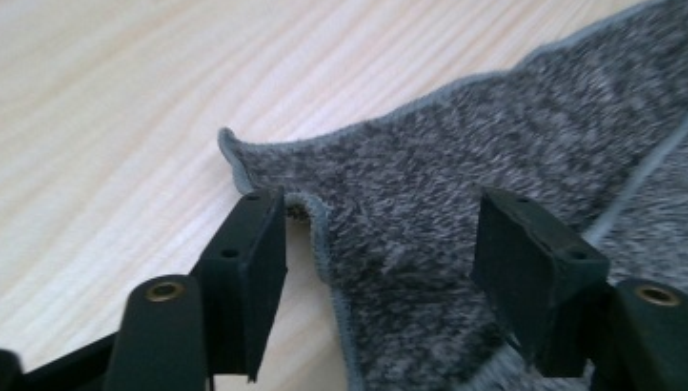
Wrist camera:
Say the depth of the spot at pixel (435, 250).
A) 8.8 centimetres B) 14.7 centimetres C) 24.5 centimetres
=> B
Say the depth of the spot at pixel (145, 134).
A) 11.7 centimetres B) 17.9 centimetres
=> B
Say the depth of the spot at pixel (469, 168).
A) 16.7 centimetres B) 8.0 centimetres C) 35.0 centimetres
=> A
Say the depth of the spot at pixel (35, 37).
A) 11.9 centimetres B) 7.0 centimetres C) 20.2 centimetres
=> C
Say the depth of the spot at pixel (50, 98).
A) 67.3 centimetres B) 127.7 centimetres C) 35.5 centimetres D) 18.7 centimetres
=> D
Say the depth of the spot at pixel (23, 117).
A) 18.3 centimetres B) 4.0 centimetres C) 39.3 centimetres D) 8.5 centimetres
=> A
